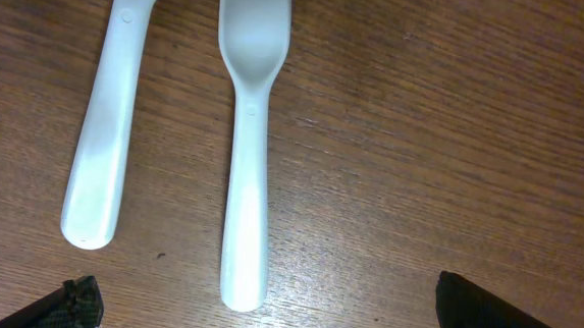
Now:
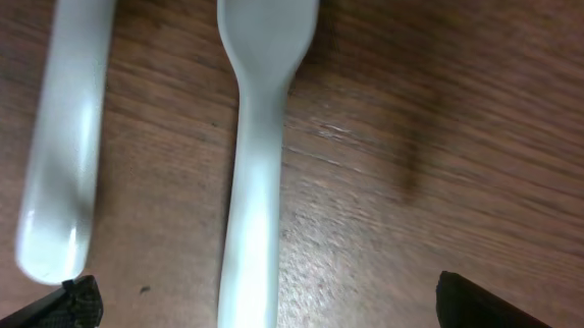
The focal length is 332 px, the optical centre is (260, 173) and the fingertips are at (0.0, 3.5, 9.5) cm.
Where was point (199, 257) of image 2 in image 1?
[204, 226]
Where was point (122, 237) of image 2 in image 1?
[144, 211]
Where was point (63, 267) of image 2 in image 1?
[97, 235]
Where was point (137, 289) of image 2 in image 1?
[154, 255]
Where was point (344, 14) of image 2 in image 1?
[310, 36]
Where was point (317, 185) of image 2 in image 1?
[296, 165]
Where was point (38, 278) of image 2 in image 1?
[75, 245]
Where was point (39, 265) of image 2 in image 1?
[78, 233]
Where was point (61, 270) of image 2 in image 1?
[95, 238]
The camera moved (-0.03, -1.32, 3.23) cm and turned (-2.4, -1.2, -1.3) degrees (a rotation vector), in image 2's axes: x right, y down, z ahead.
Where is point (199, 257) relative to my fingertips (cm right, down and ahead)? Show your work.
Same point in image 1: (204, 226)
Lens distortion: small
Corrected for the turn = (204, 226) rotated by (2.4, 1.2, 1.3) degrees = (210, 210)
Parallax in y = 210 - 257 = -47 px
Pixels from centre = 210 - 173 = 37 px
Depth = (focal length * move down - pixels from centre * move ahead) / parallax = (332 * (-1.32) - 37 * 3.23) / (-47) = (-438.24 - 119.51) / (-47) = -557.75 / (-47) = 11.9 cm
Right of the camera = (x - centre x) * depth / focal length = (199 - 260) * 11.9 / 332 = -2.2 cm
Down from the camera = (y - centre y) * depth / focal length = (257 - 173) * 11.9 / 332 = 3.0 cm
Offset = (right, down, depth) - fingertips = (-2.2, 3.0, 11.9) - (0.0, 3.5, 9.5) = (-2.2, -0.5, 2.4) cm
Is that point where the fingertips would close? no
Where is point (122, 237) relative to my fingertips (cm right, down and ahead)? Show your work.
Same point in image 1: (144, 211)
Lens distortion: small
Corrected for the turn = (144, 211) rotated by (2.4, 1.2, 1.3) degrees = (151, 194)
Parallax in y = 194 - 237 = -43 px
Pixels from centre = 194 - 173 = 21 px
Depth = (focal length * move down - pixels from centre * move ahead) / parallax = (332 * (-1.32) - 21 * 3.23) / (-43) = (-438.24 - 67.83) / (-43) = -506.07 / (-43) = 11.8 cm
Right of the camera = (x - centre x) * depth / focal length = (122 - 260) * 11.8 / 332 = -4.9 cm
Down from the camera = (y - centre y) * depth / focal length = (237 - 173) * 11.8 / 332 = 2.3 cm
Offset = (right, down, depth) - fingertips = (-4.9, 2.3, 11.8) - (0.0, 3.5, 9.5) = (-4.9, -1.2, 2.3) cm
Is that point where the fingertips would close? no
